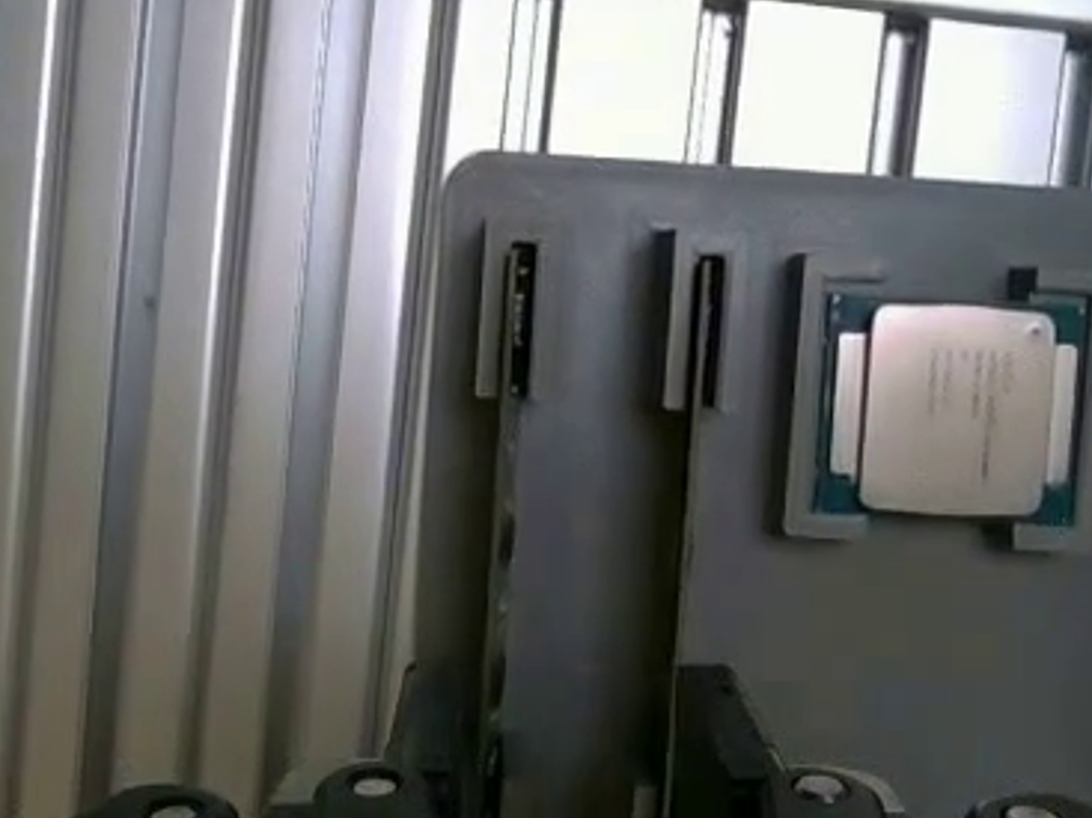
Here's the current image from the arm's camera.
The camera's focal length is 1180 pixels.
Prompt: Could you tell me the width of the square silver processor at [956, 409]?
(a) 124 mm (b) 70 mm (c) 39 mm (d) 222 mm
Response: c

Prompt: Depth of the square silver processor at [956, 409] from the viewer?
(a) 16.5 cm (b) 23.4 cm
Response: b

